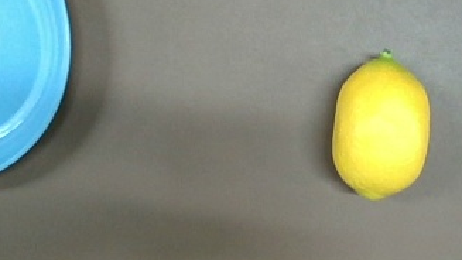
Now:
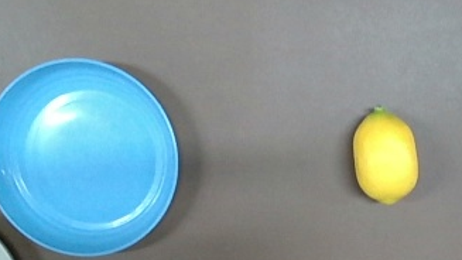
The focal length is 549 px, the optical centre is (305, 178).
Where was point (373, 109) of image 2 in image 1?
[378, 55]
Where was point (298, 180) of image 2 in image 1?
[247, 137]
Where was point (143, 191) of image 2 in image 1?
[11, 106]
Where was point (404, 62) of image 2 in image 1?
out of view
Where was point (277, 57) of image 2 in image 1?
out of view
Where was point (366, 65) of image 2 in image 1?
out of view
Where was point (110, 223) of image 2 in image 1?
out of view
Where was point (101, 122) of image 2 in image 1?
out of view
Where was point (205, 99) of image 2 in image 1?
out of view
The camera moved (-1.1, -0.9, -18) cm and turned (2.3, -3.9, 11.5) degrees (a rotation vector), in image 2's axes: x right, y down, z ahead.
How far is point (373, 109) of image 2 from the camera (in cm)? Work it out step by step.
In image 1: (378, 55)
Lens distortion: small
Corrected for the turn = (378, 55) rotated by (-2.3, 3.9, -11.5) degrees = (391, 61)
Parallax in y = 61 - 109 = -48 px
Pixels from centre = 61 - 178 = -117 px
Depth = (focal length · move down - pixels from centre · move ahead) / parallax = (549 · (-0.9) - (-117) · (-18)) / (-48) = (-494.1 - 2106) / (-48) = -2600.1 / (-48) = 54.2 cm
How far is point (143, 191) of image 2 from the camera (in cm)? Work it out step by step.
In image 1: (11, 106)
Lens distortion: small
Corrected for the turn = (11, 106) rotated by (-2.3, 3.9, -11.5) degrees = (52, 184)
Parallax in x = 52 - 143 = -91 px
Pixels from centre = 52 - 305 = -253 px
Depth = (focal length · move right - pixels from centre · move ahead) / parallax = (549 · (-1.1) - (-253) · (-18)) / (-91) = (-603.9 - 4554) / (-91) = -5157.9 / (-91) = 56.7 cm
